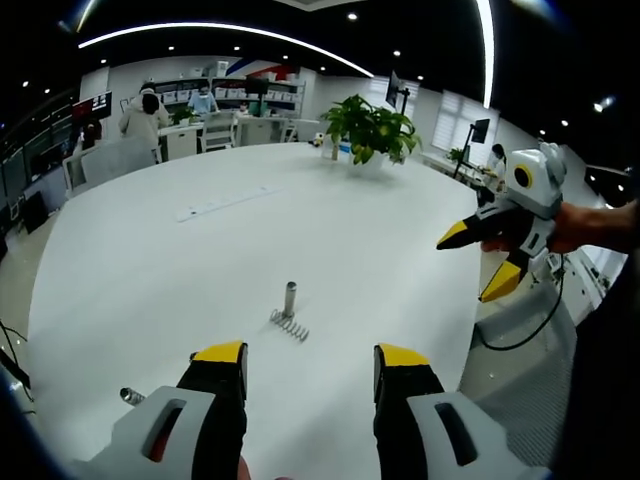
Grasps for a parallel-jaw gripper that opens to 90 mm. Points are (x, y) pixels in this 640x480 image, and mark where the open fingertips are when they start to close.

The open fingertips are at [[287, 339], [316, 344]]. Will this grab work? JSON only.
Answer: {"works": false, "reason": "misses"}

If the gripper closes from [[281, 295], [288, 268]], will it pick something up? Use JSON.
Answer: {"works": false, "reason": "finger_hits_object"}

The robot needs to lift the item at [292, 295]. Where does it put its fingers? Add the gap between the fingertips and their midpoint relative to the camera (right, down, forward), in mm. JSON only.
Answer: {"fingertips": [[279, 301], [300, 303]], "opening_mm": 26, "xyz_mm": [-30, 63, 246]}

